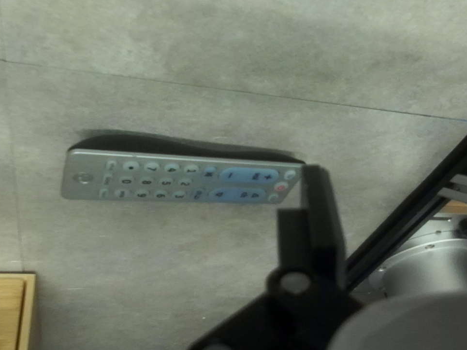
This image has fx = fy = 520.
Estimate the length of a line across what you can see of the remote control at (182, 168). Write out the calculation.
Real span ~ 4.0 cm
Edges: (182, 202), (183, 142)
Span in pixels = sqrt((183 - 182)**2 + (202 - 142)**2) = 60 px
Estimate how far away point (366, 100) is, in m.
0.330
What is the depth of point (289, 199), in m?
0.407
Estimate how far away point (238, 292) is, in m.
0.561
